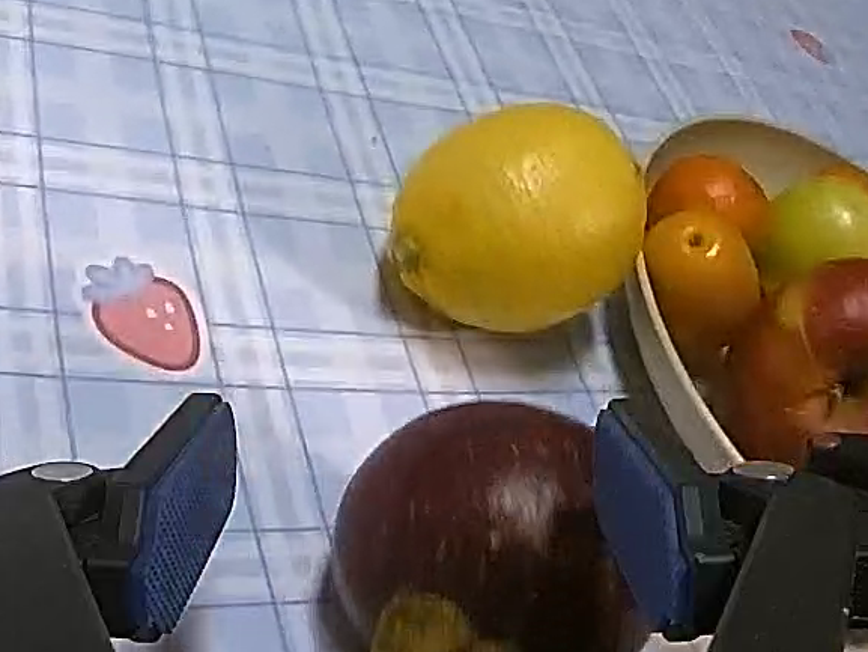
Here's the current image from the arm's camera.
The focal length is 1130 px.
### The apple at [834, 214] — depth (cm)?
33.1

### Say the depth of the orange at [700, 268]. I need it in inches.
11.4

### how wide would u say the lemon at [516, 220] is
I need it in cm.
6.1

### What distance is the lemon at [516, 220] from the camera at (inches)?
10.1

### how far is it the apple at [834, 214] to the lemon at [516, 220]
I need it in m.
0.130

